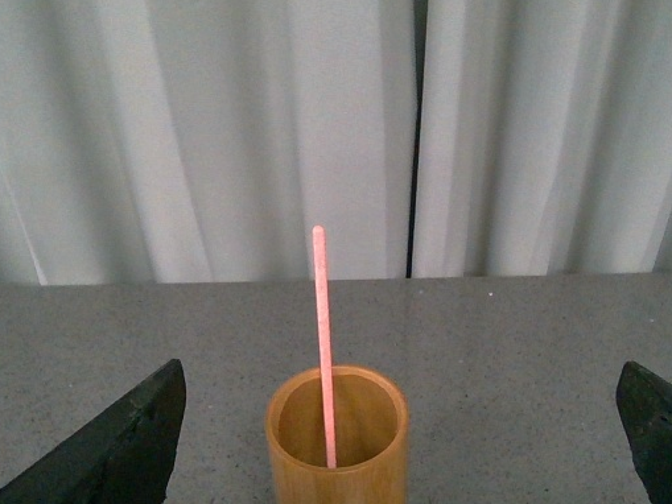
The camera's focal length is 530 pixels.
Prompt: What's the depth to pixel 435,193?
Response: about 600 millimetres

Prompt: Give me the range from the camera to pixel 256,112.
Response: about 580 millimetres

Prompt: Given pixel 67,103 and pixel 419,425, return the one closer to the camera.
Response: pixel 419,425

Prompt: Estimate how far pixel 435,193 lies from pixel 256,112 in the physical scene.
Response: about 219 millimetres

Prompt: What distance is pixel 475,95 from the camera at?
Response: about 561 millimetres

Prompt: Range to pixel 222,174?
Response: about 599 millimetres

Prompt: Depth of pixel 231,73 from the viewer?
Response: about 550 millimetres

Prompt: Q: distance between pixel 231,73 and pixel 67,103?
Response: about 186 millimetres

